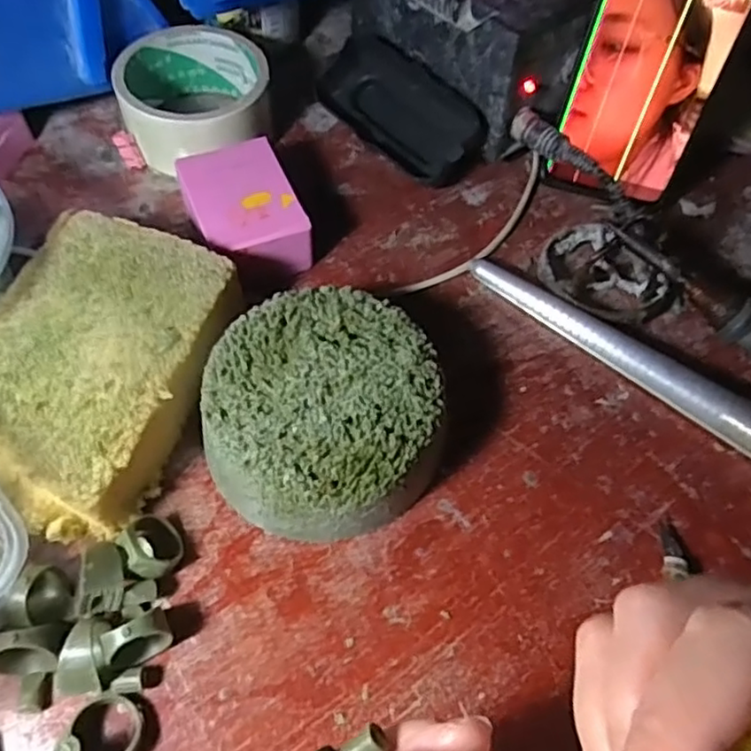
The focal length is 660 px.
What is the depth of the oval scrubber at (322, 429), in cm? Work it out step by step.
Edges: (322, 285), (322, 542)
Physical span: about 11.4 cm
Apparent span = 542 - 285 = 257 px
Depth = focal length * physical span / apparent span = 660 * 11.4 / 257 = 29.3 cm
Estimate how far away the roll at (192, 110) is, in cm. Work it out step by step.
Edges: (123, 122), (266, 59)
Physical span: about 9.3 cm
Apparent span = sqrt((266 - 123)^2 + (122 - 59)^2) = 156 px
Depth = focal length * physical span / apparent span = 660 * 9.3 / 156 = 39.3 cm
